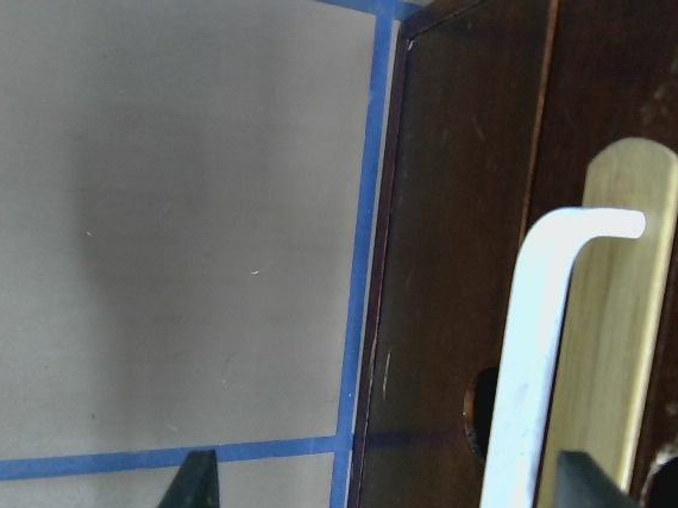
Relative to my fingertips, how far to the side is the white bail handle @ x=541, y=357, in m? Format: JSON Count right as positive.

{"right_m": 0.047}

Estimate how far the brass plate @ x=635, y=357 sits to the left or right of the gripper tips. In m, please. Format: JSON Count right as positive.

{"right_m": 0.073}

Find how much the white bail handle @ x=541, y=357 is above or below the end effector axis, per the wrist camera. In m, please. Format: JSON Positive means up.

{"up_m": 0.018}

What's the image-vertical offset of the brass plate @ x=635, y=357 from the gripper's line in the wrist camera, in m? Format: JSON Count up as positive.

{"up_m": 0.018}

